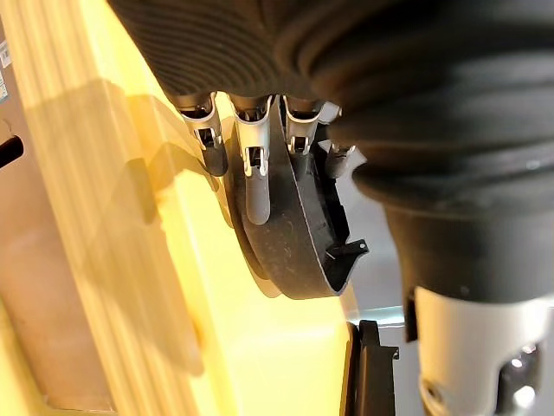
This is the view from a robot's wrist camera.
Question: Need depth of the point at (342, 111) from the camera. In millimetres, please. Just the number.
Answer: 63

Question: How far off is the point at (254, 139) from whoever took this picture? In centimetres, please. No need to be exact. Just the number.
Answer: 13

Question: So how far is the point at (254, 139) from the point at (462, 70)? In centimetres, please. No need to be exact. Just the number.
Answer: 10

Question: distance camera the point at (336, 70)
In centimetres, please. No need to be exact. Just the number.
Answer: 6

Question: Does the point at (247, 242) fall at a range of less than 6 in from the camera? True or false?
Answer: false

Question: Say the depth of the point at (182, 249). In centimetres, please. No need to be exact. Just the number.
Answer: 12

